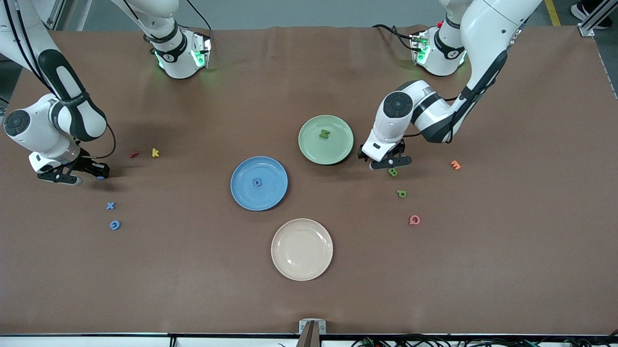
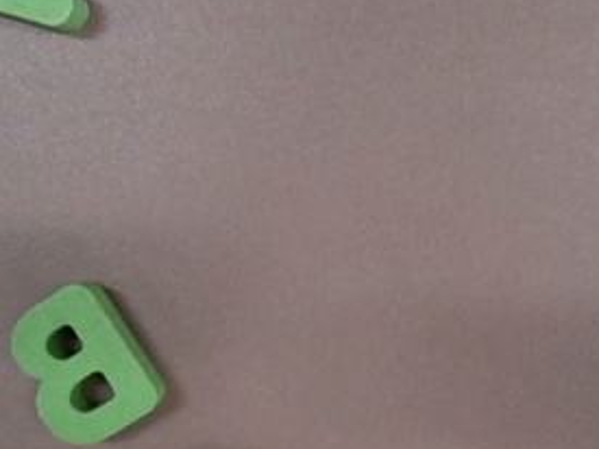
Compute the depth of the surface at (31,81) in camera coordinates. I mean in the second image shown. Estimated at 18.5 cm.
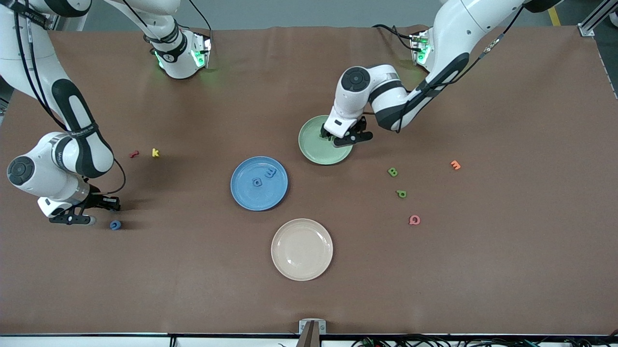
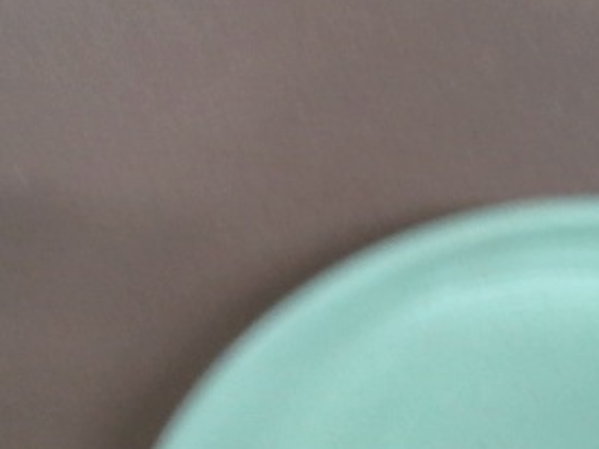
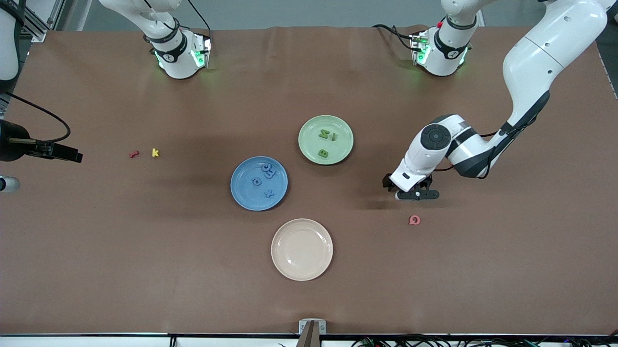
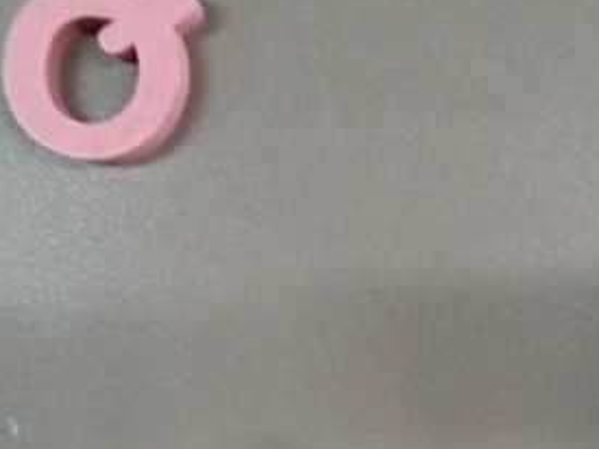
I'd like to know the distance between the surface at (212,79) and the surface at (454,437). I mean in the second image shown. Close to 9.1 cm.
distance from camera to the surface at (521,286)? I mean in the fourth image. That's 17.6 cm.
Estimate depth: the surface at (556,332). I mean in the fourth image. It's roughly 18.0 cm from the lens.
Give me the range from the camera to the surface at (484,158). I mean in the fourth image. Looks like 18.5 cm.
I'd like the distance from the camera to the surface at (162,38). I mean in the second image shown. Approximately 18.2 cm.
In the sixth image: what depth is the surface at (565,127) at It's roughly 16.0 cm from the lens.
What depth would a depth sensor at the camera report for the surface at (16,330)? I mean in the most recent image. Its depth is about 16.7 cm.
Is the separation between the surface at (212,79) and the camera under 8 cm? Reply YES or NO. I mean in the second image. NO
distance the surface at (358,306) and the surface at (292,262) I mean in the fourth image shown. ~2.6 cm
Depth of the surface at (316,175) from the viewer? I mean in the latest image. Somewhere near 16.4 cm.
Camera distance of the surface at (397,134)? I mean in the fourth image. Depth: 18.6 cm.
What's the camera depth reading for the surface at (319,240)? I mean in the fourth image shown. About 18.9 cm from the camera.
